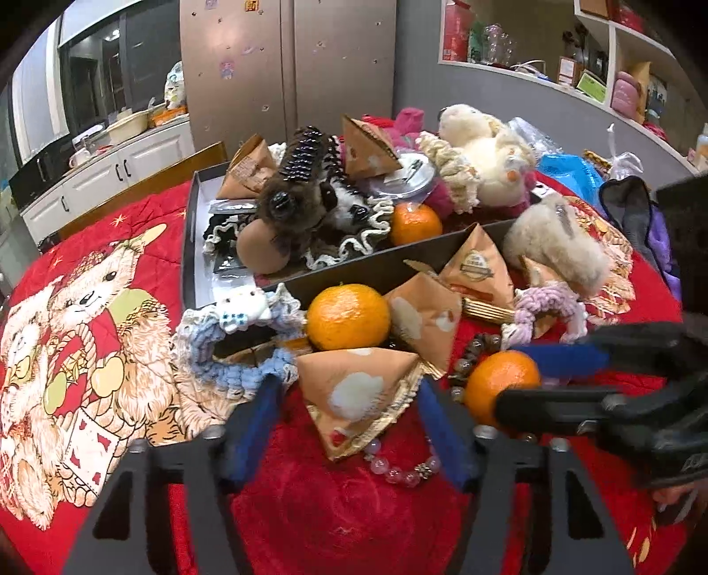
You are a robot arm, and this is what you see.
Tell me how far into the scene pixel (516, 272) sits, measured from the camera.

7.0 in

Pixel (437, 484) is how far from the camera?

3.8 in

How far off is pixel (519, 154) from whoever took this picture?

6.1 in

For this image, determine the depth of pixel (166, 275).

7.2 in

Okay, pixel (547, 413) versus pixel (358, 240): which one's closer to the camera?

Pixel (547, 413)

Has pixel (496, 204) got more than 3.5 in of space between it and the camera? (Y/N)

Y

